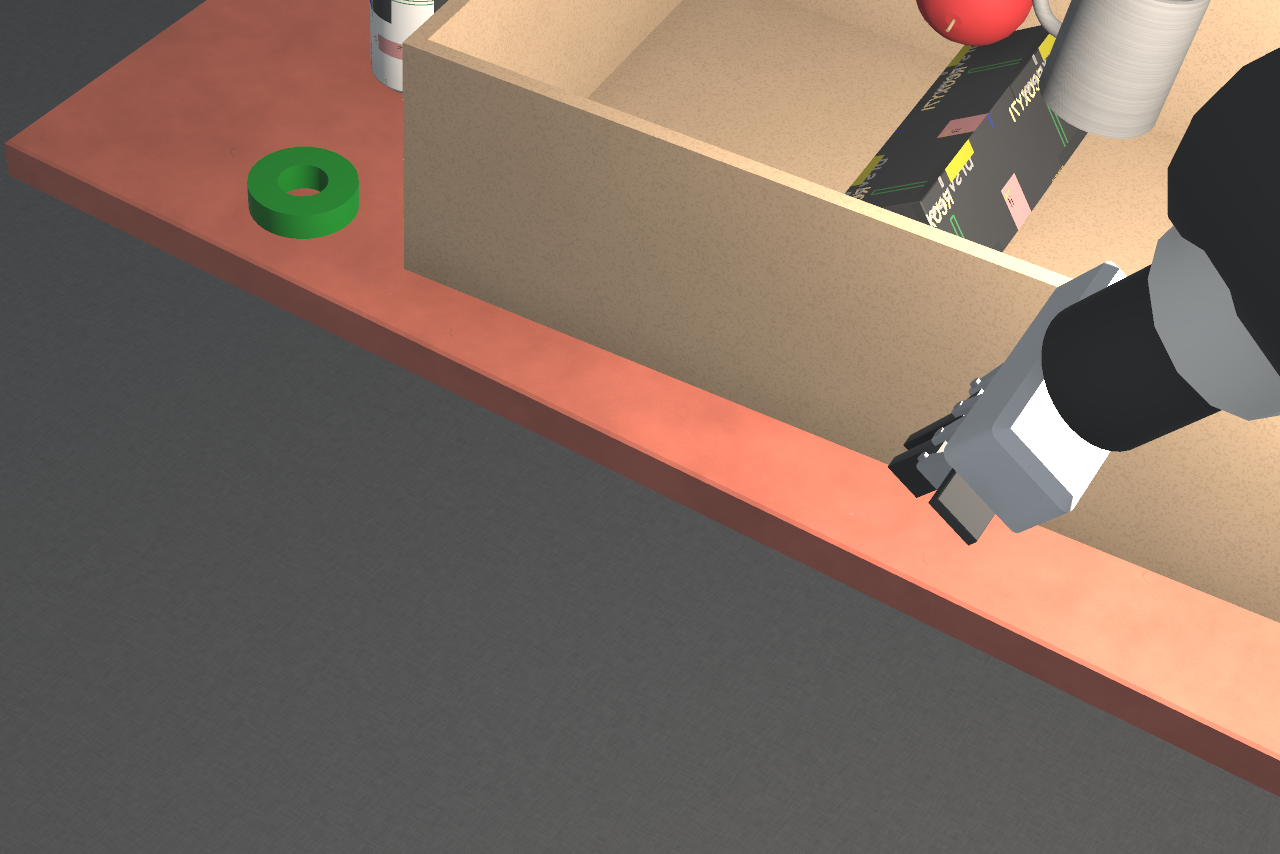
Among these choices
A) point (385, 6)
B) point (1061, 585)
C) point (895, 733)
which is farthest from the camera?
point (895, 733)

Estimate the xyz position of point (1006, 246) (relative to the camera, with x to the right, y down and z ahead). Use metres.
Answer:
(0.225, -0.111, 1.620)

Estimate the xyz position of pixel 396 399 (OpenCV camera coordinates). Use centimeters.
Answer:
(-23.5, -2.7, 254.6)

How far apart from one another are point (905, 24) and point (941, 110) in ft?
0.62

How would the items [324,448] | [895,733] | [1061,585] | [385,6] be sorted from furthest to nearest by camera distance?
[324,448] → [895,733] → [385,6] → [1061,585]

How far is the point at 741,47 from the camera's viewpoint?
5.980 ft

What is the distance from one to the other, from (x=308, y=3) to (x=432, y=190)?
0.32 m

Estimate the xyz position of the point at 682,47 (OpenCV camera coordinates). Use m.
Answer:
(0.029, -0.262, 1.819)

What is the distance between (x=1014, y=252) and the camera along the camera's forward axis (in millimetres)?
1676

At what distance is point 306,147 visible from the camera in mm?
1688

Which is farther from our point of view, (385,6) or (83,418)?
(83,418)

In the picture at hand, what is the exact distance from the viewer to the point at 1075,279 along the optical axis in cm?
105.1

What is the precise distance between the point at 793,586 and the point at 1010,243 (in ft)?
2.51

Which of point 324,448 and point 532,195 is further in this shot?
point 324,448

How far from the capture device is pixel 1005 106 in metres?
1.63

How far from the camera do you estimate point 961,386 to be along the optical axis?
4.814 ft

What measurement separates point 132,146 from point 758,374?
0.46m

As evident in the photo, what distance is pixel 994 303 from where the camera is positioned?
1.42m

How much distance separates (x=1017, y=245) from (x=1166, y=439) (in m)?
0.29

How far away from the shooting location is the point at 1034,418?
987 millimetres

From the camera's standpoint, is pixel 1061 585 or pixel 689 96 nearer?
pixel 1061 585

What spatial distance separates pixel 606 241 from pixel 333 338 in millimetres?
1107

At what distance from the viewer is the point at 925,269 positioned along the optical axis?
4.689 ft
